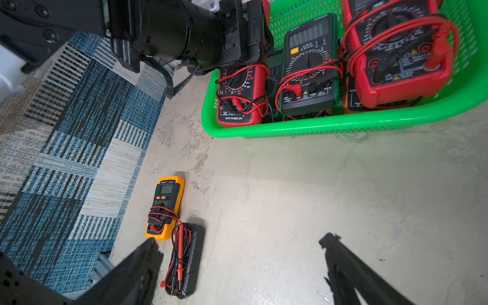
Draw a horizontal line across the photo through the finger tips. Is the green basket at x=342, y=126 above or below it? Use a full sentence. The green basket at x=342, y=126 appears above the finger tips in the photo.
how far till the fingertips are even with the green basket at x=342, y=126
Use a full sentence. Along the gripper's pointing direction, the green basket at x=342, y=126 lies ahead of the fingertips by 12.4cm.
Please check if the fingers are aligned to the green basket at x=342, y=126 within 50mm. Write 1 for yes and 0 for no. 0
